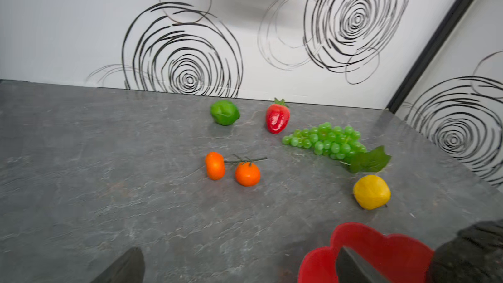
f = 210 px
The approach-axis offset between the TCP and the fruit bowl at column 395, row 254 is 0.12 m.
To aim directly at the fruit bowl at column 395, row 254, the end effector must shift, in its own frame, down.
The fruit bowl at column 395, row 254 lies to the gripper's right.
